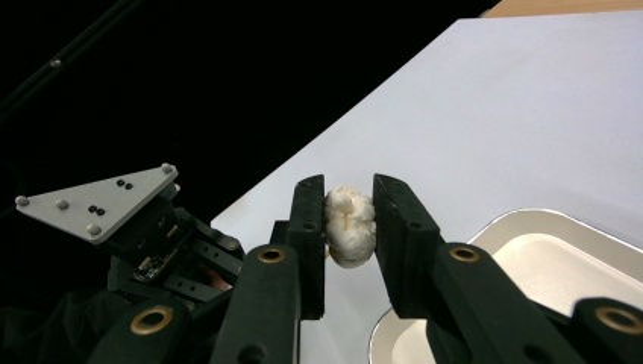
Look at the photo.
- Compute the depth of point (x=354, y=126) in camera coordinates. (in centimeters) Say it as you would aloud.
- forty-seven centimetres
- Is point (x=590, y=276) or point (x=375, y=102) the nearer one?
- point (x=590, y=276)
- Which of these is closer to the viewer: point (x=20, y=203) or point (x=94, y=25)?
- point (x=20, y=203)
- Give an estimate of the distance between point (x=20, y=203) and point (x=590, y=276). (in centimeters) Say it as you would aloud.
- thirty-one centimetres
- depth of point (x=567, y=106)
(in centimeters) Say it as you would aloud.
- twenty-seven centimetres
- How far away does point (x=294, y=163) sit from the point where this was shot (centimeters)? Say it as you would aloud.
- fifty centimetres
